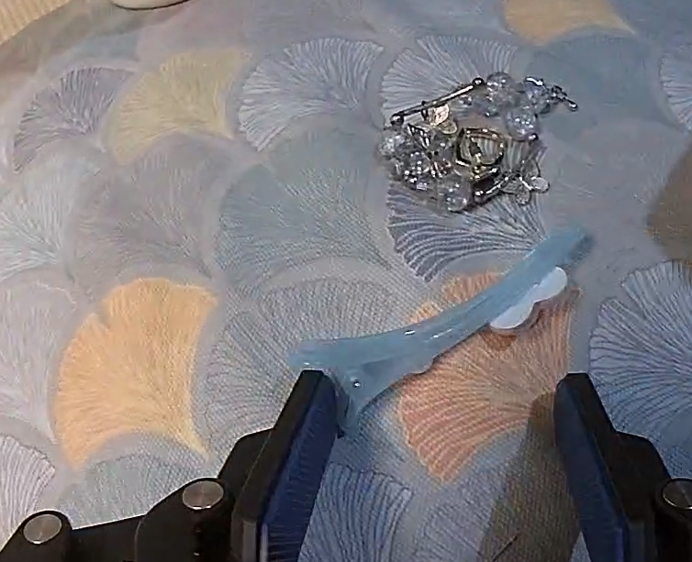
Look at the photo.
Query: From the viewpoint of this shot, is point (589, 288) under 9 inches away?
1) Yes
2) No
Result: 1
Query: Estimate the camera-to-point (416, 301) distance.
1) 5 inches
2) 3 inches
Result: 1
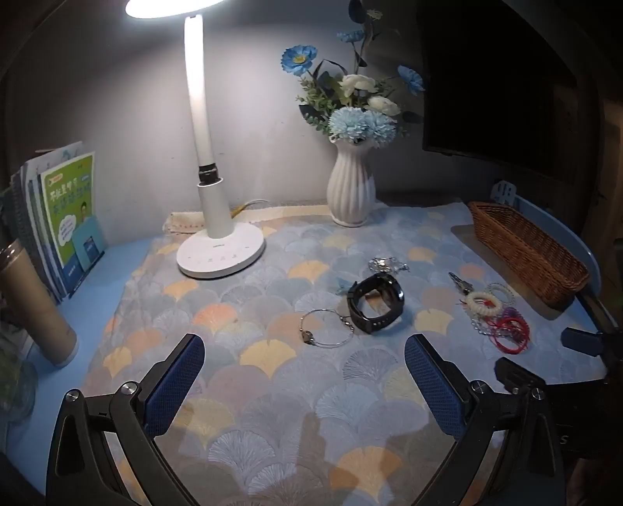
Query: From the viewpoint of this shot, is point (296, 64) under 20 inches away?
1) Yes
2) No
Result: 1
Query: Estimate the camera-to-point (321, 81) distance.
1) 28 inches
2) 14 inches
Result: 2
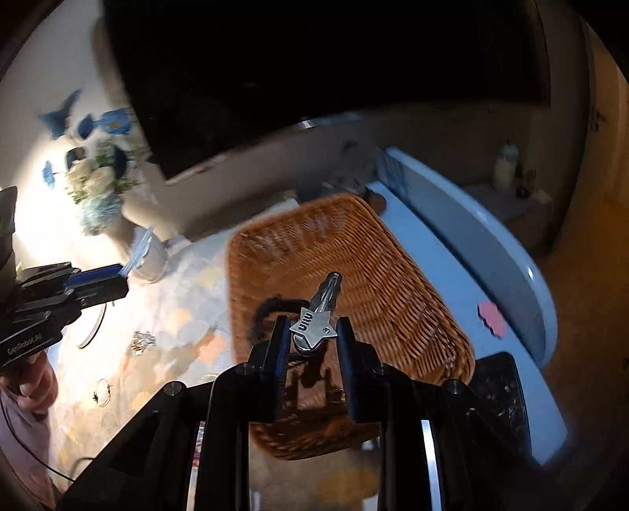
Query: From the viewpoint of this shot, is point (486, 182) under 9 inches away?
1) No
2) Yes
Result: 1
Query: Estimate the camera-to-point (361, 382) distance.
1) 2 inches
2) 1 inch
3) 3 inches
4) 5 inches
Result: 3
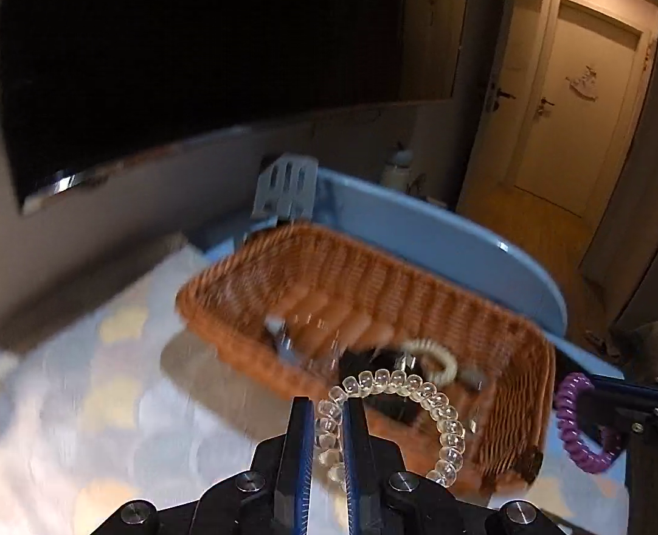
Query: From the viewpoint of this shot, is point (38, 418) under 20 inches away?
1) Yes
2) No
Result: 1
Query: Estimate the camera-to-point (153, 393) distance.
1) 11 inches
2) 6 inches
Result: 1
